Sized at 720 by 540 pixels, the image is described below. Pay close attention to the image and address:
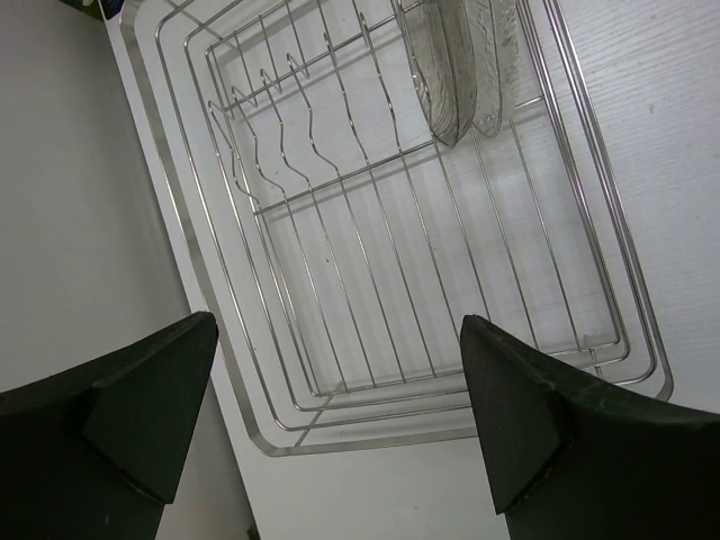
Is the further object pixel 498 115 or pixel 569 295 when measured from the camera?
pixel 569 295

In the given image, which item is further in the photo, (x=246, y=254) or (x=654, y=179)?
(x=246, y=254)

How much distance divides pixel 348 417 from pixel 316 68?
0.35 metres

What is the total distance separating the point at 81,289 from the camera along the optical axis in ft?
1.50

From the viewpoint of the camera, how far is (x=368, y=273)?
426 millimetres

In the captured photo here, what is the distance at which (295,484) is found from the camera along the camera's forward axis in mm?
500

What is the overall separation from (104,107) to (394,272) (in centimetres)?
41.4

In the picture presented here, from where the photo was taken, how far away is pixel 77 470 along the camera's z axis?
0.254 ft

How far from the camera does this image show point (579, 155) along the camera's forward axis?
343 millimetres

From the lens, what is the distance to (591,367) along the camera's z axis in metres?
0.36

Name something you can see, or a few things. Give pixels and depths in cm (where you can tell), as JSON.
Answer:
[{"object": "clear plate", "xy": [462, 68]}, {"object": "rack", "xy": [371, 338], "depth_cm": 43.4}]

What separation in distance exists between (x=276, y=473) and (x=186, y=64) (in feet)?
1.54

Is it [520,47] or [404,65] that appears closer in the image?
[520,47]

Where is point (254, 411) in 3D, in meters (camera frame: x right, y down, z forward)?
(-0.111, 0.157, 0.506)

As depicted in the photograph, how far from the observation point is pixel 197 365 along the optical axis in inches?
5.27

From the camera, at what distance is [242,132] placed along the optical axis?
461 mm

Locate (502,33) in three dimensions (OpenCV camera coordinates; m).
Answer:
(0.083, -0.133, 0.241)

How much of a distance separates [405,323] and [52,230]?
0.37m
